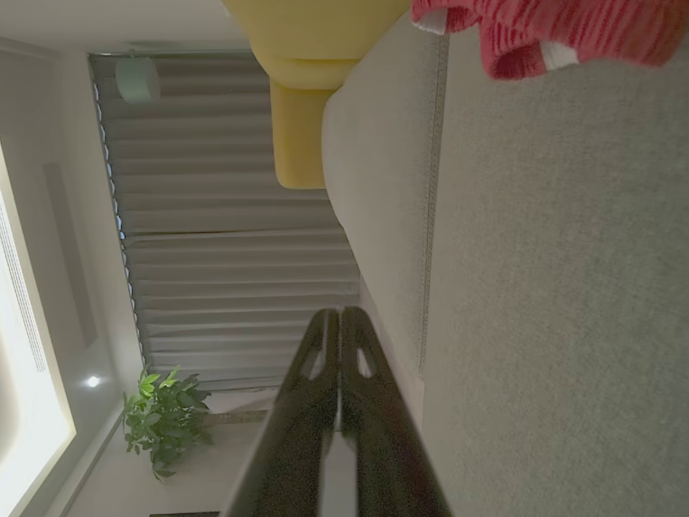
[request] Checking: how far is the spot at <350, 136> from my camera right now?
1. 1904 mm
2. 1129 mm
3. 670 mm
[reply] 2. 1129 mm
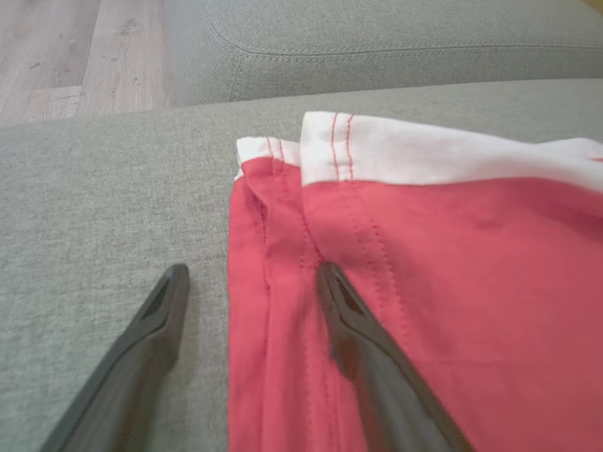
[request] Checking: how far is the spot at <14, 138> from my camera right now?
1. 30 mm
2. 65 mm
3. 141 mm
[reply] 3. 141 mm
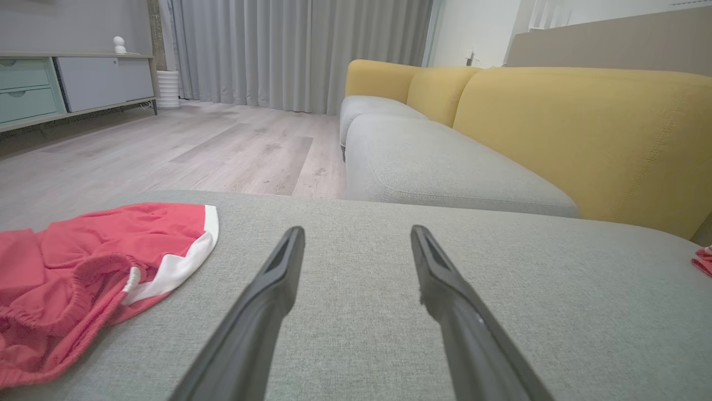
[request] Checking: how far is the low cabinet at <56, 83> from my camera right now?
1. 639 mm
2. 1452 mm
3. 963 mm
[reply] 2. 1452 mm
